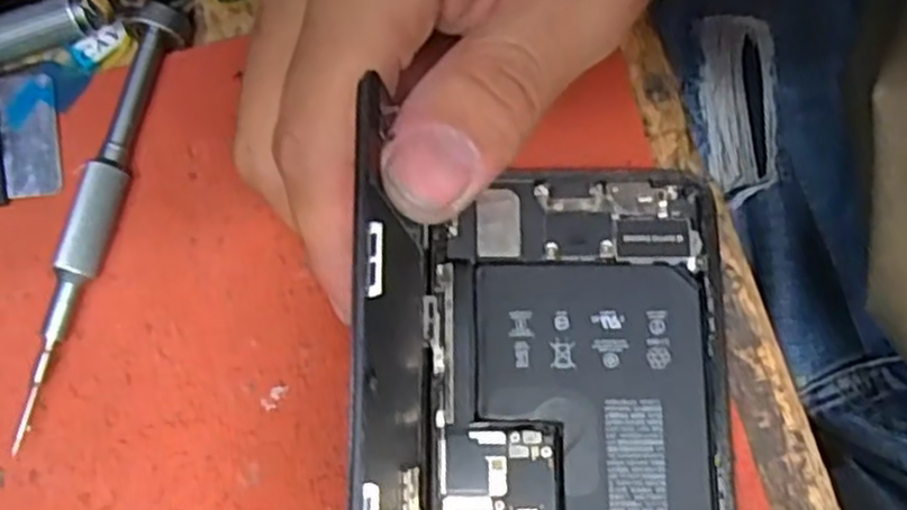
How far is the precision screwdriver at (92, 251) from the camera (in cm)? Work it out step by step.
Edge pixels: (179, 10), (11, 452)
Physical size across the line of sight ≈ 13.0 cm
Size in the image = √((179 - 11)² + (452 - 10)²) = 473 px
Focal length ≈ 820 px
Depth = focal length × physical size / size in the image = 820 × 13.0 / 473 = 22.5 cm
